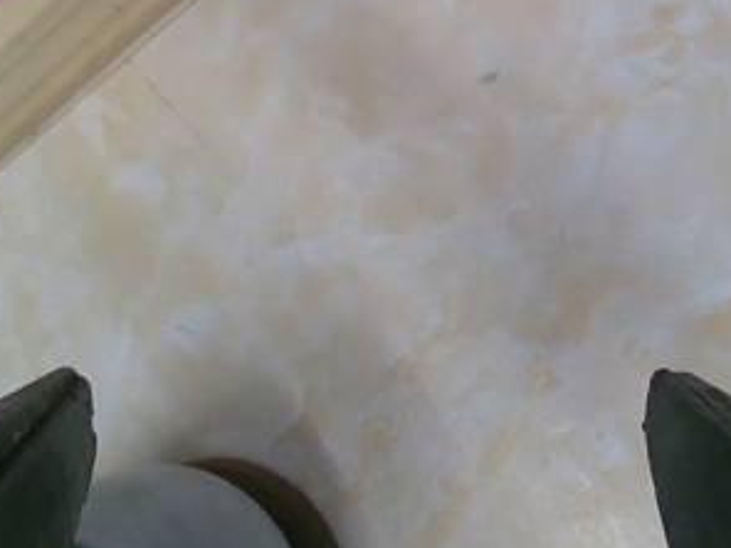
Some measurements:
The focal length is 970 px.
[request] depth from camera for point [82, 122]
Use inches.
[reply] 14.5
[request] What's the depth of point [97, 225] in this frame in inches?
[reply] 14.3
[request] Find the depth of point [109, 336]. Use inches.
[reply] 14.2
